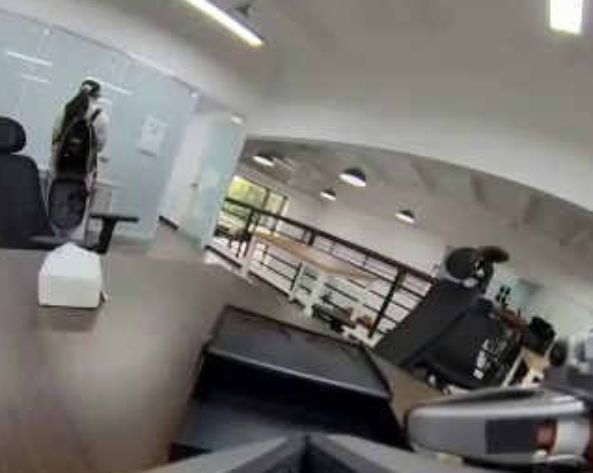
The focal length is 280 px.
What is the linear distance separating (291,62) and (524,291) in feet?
16.55

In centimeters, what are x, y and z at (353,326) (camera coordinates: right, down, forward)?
(28.6, 44.2, 131.7)

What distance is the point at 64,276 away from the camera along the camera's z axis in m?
0.34

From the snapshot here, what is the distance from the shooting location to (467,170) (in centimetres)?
250.9

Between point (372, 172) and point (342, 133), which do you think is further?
point (372, 172)

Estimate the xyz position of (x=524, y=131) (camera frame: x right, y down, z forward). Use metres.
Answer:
(2.048, -1.065, 2.169)

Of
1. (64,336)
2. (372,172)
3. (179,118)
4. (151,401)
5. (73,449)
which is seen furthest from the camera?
(372,172)

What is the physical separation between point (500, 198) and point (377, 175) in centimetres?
197.9

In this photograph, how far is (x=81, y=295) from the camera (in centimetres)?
35.6

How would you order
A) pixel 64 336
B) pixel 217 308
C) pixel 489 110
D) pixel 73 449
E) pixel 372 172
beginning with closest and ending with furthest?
1. pixel 73 449
2. pixel 64 336
3. pixel 217 308
4. pixel 489 110
5. pixel 372 172

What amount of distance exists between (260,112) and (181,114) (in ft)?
4.25

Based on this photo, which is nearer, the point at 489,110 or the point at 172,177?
the point at 489,110

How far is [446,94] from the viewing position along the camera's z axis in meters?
2.73

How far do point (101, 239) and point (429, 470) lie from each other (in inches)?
61.81

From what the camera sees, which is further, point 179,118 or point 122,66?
point 179,118

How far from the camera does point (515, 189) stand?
2254mm

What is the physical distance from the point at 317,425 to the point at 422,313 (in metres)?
0.84

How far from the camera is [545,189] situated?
6.490 ft

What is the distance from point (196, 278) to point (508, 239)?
4481mm

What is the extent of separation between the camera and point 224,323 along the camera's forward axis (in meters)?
0.35

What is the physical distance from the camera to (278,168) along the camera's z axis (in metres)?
5.31

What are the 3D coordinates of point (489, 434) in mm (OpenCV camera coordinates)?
(105, 99, 106)

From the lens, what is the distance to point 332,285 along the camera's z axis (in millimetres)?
3294
